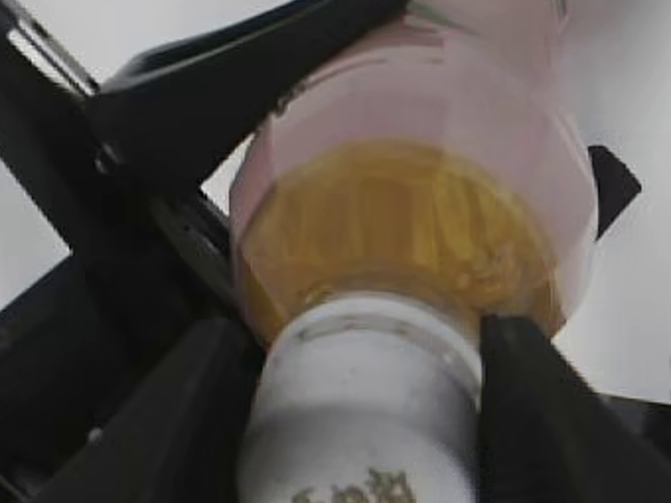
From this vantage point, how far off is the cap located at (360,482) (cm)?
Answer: 10.2
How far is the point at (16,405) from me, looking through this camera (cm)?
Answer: 17.9
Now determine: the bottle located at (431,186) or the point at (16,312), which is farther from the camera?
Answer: point at (16,312)
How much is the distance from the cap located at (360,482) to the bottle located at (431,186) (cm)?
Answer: 4.0
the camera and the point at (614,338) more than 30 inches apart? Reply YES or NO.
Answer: NO.
